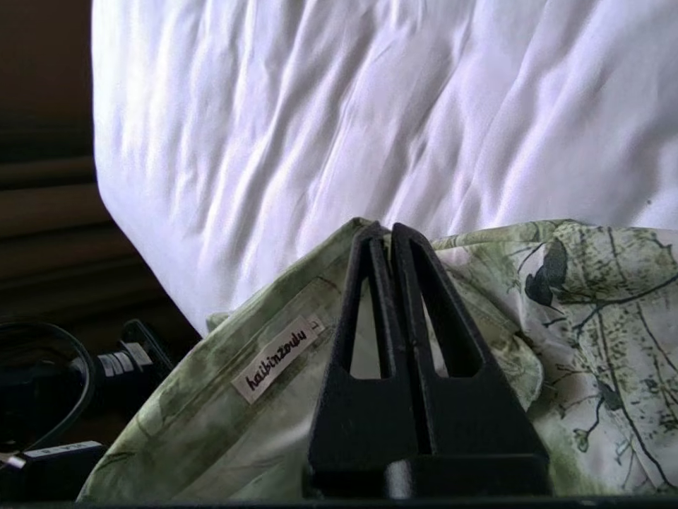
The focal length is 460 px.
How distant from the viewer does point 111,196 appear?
0.602m

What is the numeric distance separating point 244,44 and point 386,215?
20.2 centimetres

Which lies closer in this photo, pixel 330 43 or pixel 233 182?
pixel 330 43

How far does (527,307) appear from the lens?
21.6 cm

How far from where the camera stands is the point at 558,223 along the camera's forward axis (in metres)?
0.215

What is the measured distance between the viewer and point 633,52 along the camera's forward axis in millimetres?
188

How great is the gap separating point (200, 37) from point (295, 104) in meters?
0.170

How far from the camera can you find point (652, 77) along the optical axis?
184 mm

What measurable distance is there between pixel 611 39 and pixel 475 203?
3.92 inches

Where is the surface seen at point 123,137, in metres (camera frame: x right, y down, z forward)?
(-0.258, -0.140, 0.549)

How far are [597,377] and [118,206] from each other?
22.68 inches

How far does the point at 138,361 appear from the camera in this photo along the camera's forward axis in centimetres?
67.2

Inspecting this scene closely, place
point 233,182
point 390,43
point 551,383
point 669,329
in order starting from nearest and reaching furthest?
point 669,329, point 551,383, point 390,43, point 233,182

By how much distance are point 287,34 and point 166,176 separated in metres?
0.243

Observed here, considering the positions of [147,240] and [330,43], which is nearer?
[330,43]

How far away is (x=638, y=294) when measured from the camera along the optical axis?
0.185 meters

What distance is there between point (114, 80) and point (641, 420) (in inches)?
23.50

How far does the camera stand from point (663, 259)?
17.9 cm

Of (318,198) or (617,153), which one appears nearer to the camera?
(617,153)

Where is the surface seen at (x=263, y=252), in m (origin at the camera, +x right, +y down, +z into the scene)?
(-0.068, -0.002, 0.414)

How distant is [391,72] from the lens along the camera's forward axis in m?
0.288

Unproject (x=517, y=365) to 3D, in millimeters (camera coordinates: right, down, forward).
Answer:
(88, 54, 219)

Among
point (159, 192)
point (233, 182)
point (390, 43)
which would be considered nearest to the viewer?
point (390, 43)
